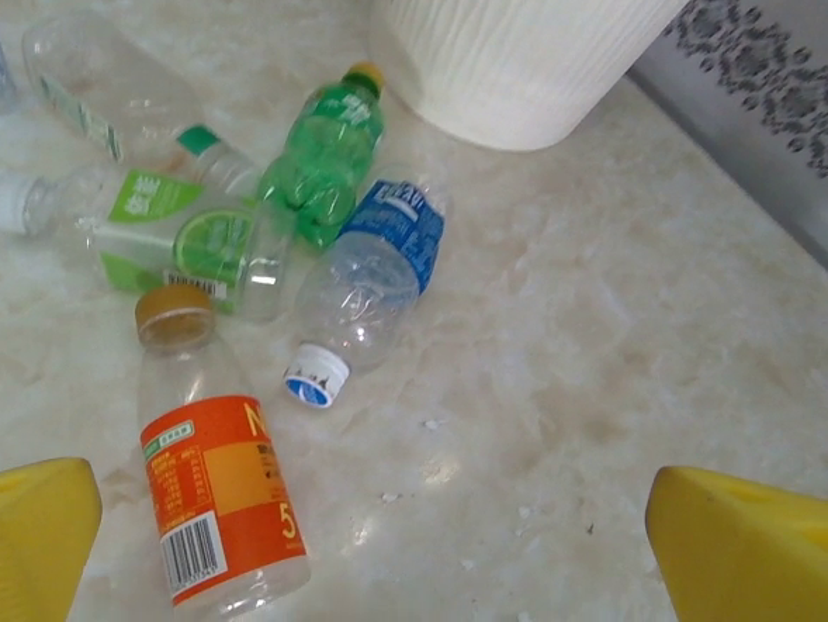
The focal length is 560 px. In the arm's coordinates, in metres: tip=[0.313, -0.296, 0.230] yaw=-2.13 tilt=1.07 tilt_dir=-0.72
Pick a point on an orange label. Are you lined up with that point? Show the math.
Orange label: at (227, 522)
Spot straight below the gripper: (256, 584)
Error right in the picture ≈ -0.015 m
Error up in the picture ≈ 0.021 m
Picture right, in the arm's axes = (cos(yaw), sin(yaw)) = (cos(-2.13), sin(-2.13)) = (-0.531, -0.848)
Picture up, in the arm's axes = (-sin(yaw), cos(yaw)) = (0.848, -0.531)
Move = error right · picture right + error up · picture up = -0.015 · (-0.531, -0.848) + 0.021 · (0.848, -0.531) = (0.026, 0.002) m
Target = tip + move = (0.313, -0.296) + (0.026, 0.002) = (0.339, -0.294) m
Length of the move = √(0.026² + 0.002²) = 0.026 m
Lined up (within 0.02 m)? 0.026 ≥ 0.02, so no
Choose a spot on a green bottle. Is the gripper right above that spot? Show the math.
Green bottle: at (324, 163)
Spot straight below the gripper: (256, 584)
Error right in the picture ≈ 0.012 m
Error up in the picture ≈ 0.232 m
Picture right, in the arm's axes = (cos(yaw), sin(yaw)) = (cos(-2.13), sin(-2.13)) = (-0.531, -0.848)
Picture up, in the arm's axes = (-sin(yaw), cos(yaw)) = (0.848, -0.531)
Move = error right · picture right + error up · picture up = 0.012 · (-0.531, -0.848) + 0.232 · (0.848, -0.531) = (0.190, -0.133) m
Target = tip + move = (0.313, -0.296) + (0.190, -0.133) = (0.503, -0.429) m
Length of the move = √(0.190² + (-0.133)²) = 0.232 m
Lined up (within 0.02 m)? 0.232 ≥ 0.02, so no
